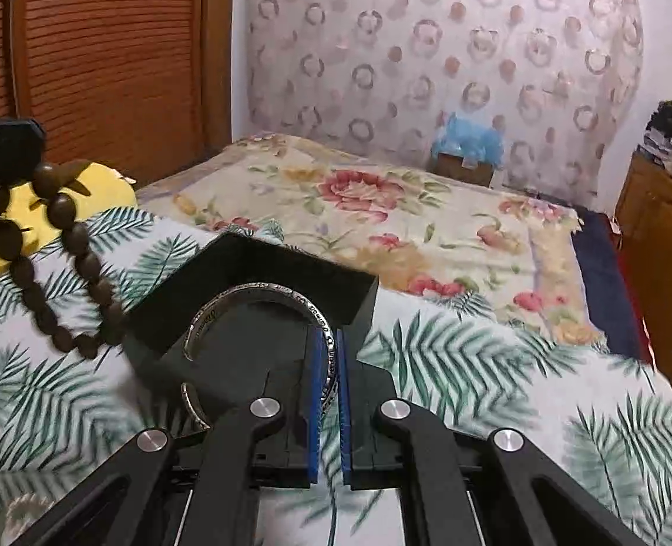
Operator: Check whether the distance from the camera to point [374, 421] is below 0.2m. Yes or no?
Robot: yes
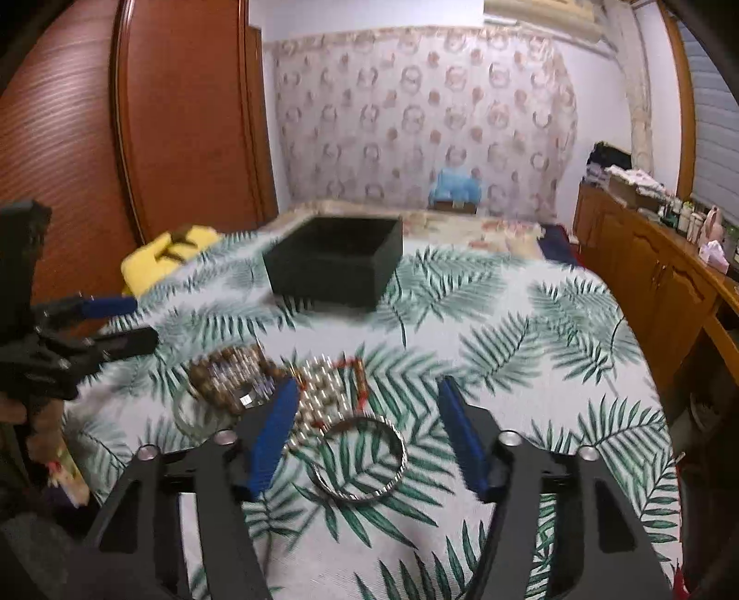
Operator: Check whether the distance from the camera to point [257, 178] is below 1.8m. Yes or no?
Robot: yes
